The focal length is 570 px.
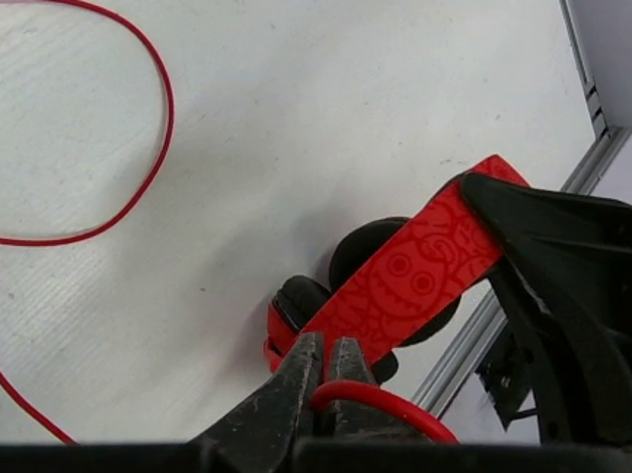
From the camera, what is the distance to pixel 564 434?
0.221 meters

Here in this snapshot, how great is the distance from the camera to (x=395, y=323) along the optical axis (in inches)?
9.36

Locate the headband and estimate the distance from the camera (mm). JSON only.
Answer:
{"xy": [414, 269], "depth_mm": 237}

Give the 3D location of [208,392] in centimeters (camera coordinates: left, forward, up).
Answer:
(6.9, 36.7, -10.1)

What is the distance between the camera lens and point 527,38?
54.7 cm

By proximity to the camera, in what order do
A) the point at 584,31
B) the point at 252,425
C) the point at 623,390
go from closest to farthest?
1. the point at 252,425
2. the point at 623,390
3. the point at 584,31

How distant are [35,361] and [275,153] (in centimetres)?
18.8

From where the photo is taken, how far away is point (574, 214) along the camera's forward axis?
0.813 ft

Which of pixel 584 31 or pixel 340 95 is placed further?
pixel 584 31

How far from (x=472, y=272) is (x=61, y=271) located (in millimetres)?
211

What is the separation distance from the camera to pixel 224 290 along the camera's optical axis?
14.50 inches

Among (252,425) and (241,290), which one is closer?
(252,425)

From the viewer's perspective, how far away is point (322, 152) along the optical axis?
0.407 metres

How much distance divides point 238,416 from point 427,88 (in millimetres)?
418

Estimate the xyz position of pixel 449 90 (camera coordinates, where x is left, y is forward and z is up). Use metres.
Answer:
(-0.112, 0.483, 0.121)

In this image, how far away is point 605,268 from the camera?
235 millimetres

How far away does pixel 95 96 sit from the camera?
1.019ft

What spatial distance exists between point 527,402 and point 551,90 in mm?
342
